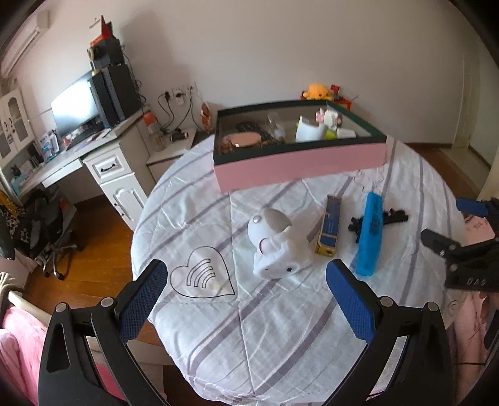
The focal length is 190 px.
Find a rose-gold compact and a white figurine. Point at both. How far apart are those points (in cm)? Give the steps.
Rose-gold compact: at (241, 140), depth ≈ 26.9 cm
White figurine: at (283, 253), depth ≈ 14.6 cm
Difference across the image ≈ 13.6 cm
Depth difference = 26.9 - 14.6 = 12.3 cm
Straight-line distance = √(difference across the image² + depth difference²) = √(13.6² + 12.3²) = 18.3 cm
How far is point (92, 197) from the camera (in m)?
1.60
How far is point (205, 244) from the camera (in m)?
0.21
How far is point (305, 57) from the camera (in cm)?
100.9
